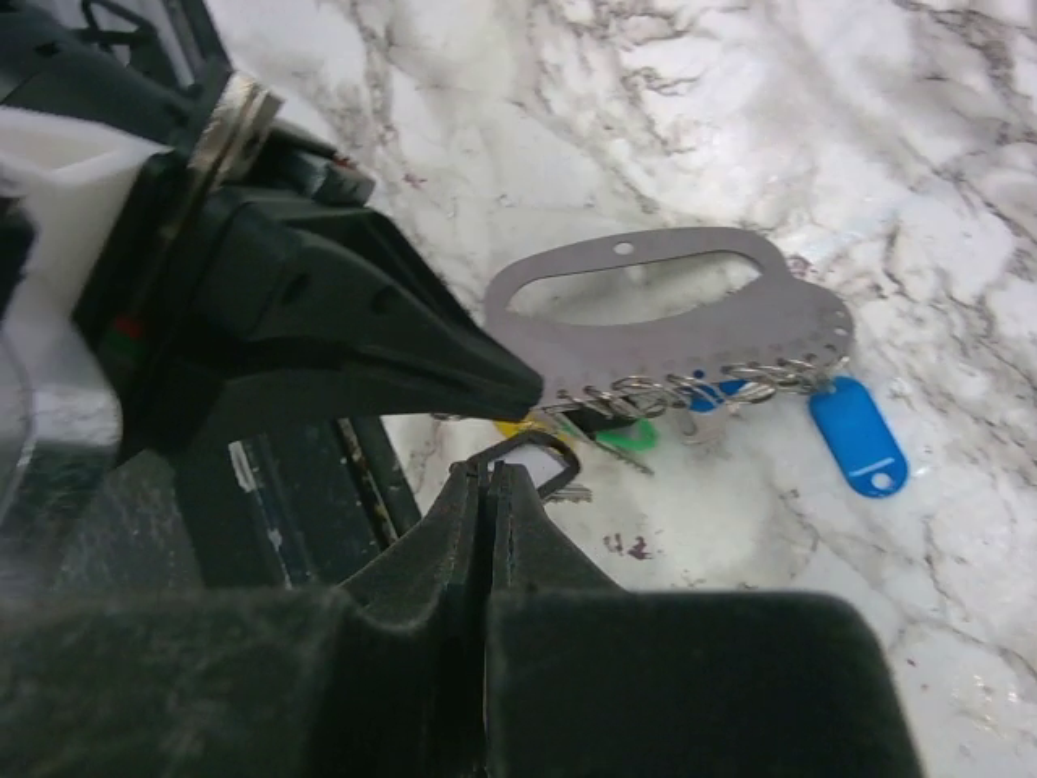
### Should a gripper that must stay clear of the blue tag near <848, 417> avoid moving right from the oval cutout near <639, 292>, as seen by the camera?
Yes.

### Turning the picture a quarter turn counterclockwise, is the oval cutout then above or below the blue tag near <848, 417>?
Below.

